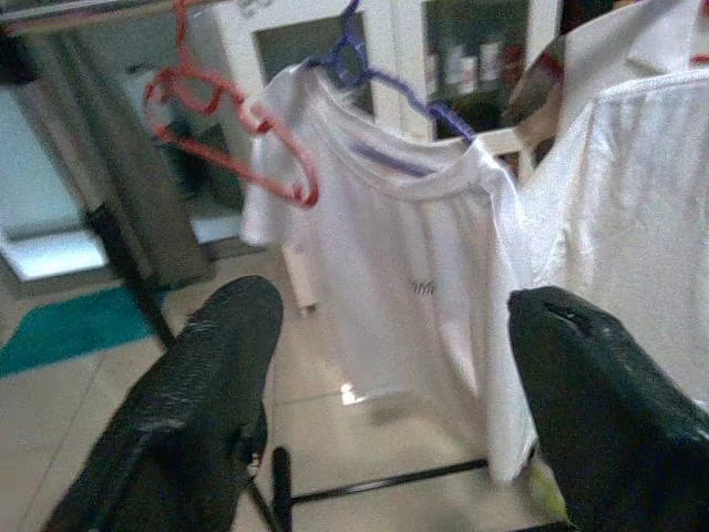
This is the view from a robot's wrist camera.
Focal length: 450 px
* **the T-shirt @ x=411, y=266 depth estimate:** 46.5 centimeters
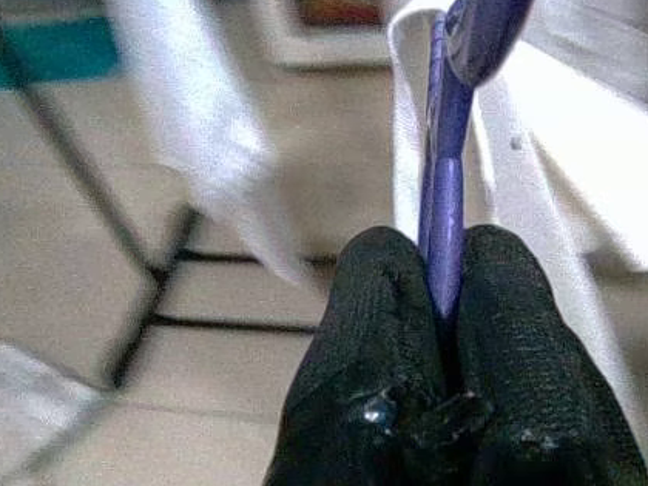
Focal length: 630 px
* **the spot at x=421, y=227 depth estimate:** 9.1 centimeters
